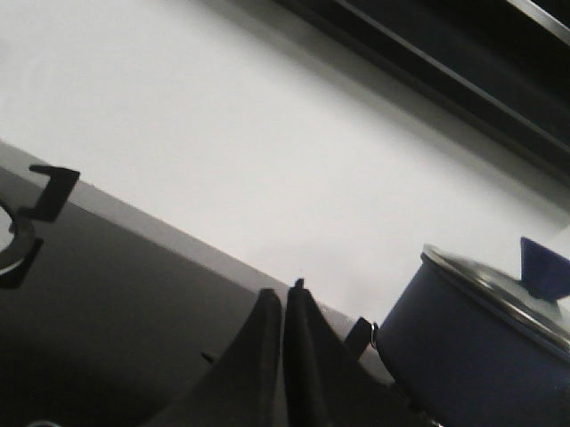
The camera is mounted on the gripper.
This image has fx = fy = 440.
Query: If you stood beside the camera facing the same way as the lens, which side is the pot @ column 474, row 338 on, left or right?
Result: Right
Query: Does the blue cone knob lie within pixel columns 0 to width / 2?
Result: No
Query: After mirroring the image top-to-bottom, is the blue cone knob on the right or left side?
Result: Right
